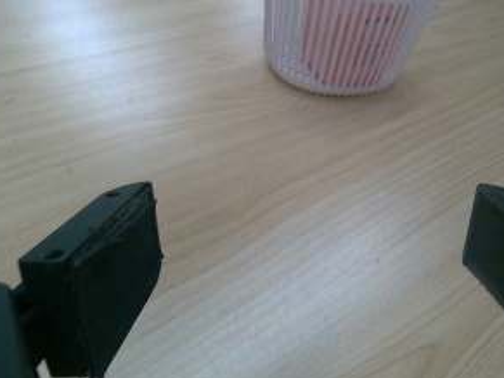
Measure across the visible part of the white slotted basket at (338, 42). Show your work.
Actual span ≈ 12.1 cm
Opposite edges: (265, 47), (413, 47)
Span in the image = 413 - 265 = 148 px
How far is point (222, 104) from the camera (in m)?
0.299
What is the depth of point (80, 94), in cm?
28.6
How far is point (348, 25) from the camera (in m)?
0.269
